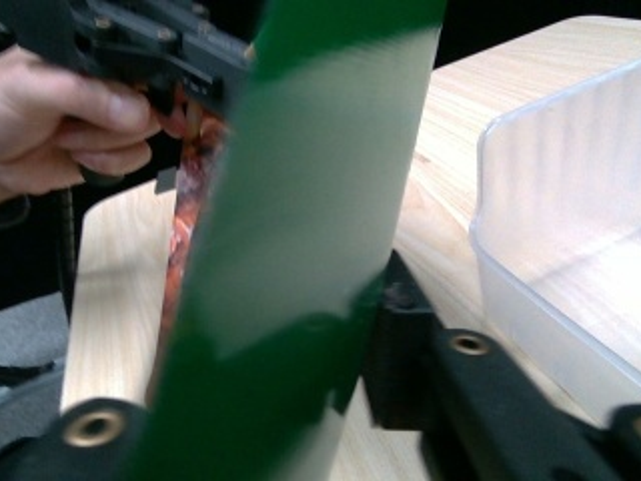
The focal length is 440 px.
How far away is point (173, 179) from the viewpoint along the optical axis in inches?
16.84

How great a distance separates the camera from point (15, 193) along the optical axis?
23.7 cm

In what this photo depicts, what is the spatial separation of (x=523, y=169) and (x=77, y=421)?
0.20m

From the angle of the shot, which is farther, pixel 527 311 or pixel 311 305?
pixel 527 311

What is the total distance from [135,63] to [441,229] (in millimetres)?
201

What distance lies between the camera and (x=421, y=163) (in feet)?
1.15

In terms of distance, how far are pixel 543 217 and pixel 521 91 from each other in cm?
24.0

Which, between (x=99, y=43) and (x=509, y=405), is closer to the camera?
(x=509, y=405)

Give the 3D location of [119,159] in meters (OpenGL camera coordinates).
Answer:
(-0.106, 0.043, -0.221)

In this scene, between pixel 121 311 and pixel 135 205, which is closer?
pixel 121 311

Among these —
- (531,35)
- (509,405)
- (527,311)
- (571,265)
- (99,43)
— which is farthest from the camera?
(531,35)

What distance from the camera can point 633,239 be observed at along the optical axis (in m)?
0.24

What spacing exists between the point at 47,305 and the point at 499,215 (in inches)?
60.09

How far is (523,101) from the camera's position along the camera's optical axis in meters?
0.39

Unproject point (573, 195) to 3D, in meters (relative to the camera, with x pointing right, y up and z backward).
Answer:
(0.123, 0.022, -0.221)

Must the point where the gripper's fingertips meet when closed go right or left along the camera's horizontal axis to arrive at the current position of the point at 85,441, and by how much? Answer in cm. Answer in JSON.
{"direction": "left", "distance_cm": 3.1}

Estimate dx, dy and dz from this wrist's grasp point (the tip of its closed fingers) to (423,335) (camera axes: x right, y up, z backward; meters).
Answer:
(0.017, -0.010, 0.036)

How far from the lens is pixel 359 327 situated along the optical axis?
0.08 metres

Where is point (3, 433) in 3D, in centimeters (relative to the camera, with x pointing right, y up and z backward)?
(-76.8, -46.8, -99.0)

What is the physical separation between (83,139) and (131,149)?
0.02 meters

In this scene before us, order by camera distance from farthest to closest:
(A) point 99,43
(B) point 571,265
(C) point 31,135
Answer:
(B) point 571,265 → (C) point 31,135 → (A) point 99,43

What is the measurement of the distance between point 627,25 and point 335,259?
561mm

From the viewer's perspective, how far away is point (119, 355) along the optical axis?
25.5 cm

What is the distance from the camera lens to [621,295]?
216 millimetres

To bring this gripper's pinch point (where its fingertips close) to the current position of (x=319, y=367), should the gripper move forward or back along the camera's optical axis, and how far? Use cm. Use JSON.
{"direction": "back", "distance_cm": 4.1}

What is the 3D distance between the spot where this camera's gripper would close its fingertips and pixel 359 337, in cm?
3.4

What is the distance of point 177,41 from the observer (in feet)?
0.52
